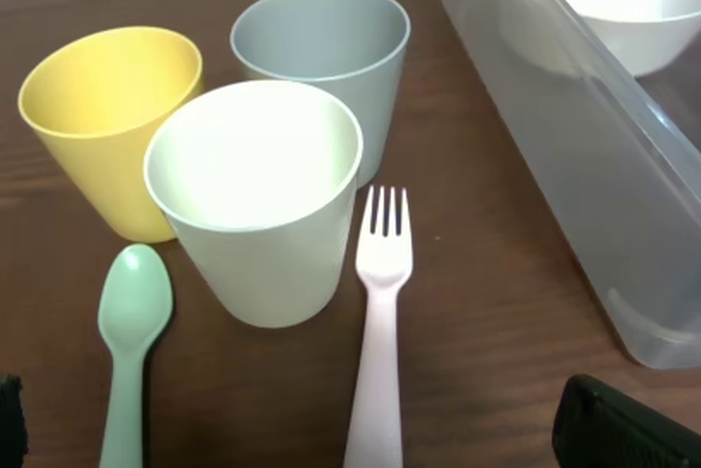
Give the distance from the end effector fingertips to the container at x=676, y=156. Tell me briefly. roughly 149 mm
Give the distance from the end effector fingertips to the spoon at x=134, y=307. Tell me briefly. roughly 167 mm
